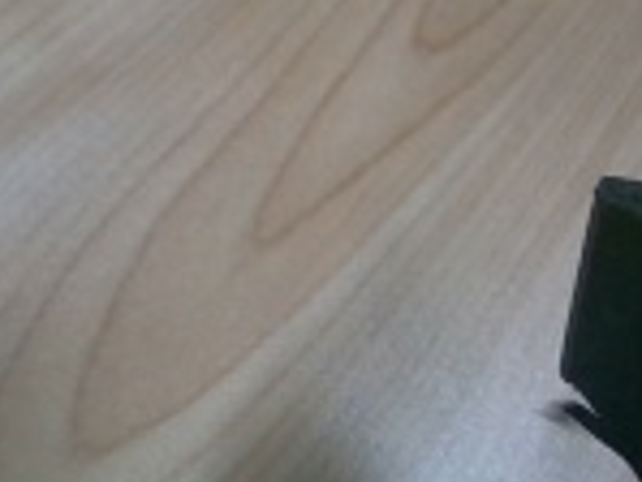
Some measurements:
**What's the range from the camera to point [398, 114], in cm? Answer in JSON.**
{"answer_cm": 15.3}

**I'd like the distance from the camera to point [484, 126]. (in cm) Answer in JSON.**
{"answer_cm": 15.8}

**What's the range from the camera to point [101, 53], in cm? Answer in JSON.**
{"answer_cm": 13.9}

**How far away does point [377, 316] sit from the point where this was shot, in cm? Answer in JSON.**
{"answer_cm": 13.5}

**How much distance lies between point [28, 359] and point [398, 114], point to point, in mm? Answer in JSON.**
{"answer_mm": 72}

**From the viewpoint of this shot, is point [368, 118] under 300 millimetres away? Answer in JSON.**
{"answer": true}

